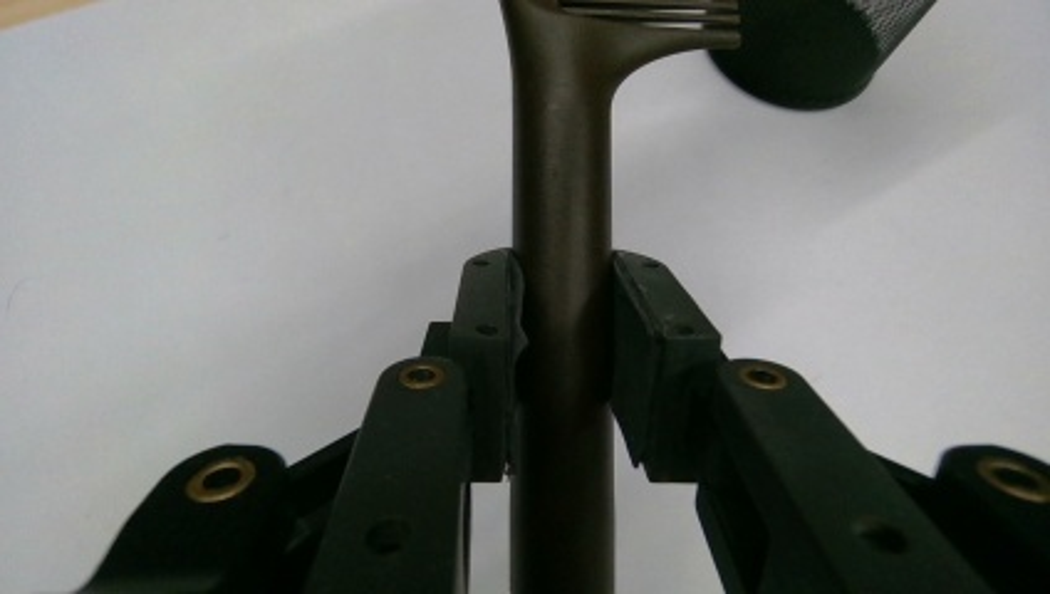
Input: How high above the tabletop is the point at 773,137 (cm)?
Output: Its height is 0.0 centimeters.
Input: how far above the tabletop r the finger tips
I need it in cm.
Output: I'd estimate 8.0 centimeters.
